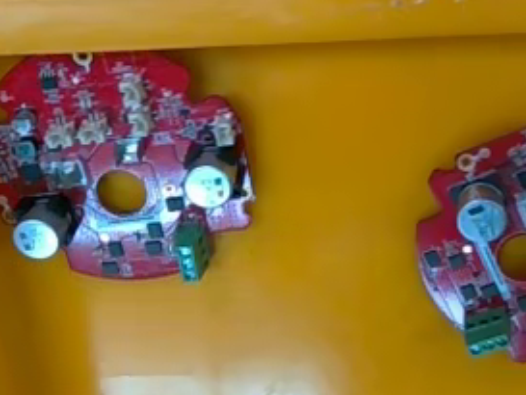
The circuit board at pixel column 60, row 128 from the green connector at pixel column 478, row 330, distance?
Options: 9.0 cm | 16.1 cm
16.1 cm
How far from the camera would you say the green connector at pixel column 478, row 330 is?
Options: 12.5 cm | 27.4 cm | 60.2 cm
27.4 cm
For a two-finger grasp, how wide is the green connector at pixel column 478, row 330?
1.6 cm.
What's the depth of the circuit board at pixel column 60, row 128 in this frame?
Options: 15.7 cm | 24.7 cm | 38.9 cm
24.7 cm
